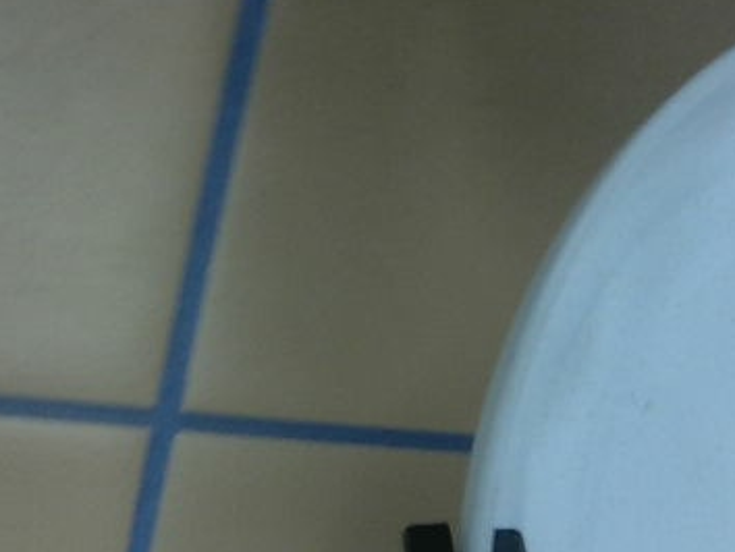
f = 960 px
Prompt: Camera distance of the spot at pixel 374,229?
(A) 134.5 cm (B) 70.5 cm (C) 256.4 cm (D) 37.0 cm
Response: D

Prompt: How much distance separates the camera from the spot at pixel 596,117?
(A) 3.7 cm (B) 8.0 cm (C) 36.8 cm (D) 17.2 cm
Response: C

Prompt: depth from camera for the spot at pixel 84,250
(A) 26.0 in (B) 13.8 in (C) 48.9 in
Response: B

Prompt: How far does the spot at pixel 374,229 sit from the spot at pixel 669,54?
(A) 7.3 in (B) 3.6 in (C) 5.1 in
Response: C

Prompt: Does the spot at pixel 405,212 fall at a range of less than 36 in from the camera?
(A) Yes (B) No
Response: A

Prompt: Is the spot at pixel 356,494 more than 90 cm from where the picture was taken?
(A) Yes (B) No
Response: B

